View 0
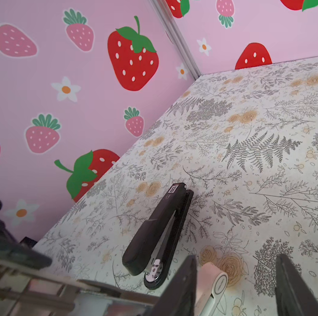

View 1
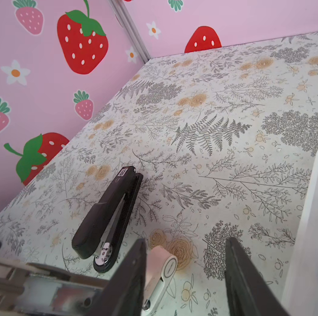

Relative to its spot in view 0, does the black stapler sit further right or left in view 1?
Left.
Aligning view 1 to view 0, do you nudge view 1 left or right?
Right.
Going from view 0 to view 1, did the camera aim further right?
Yes.
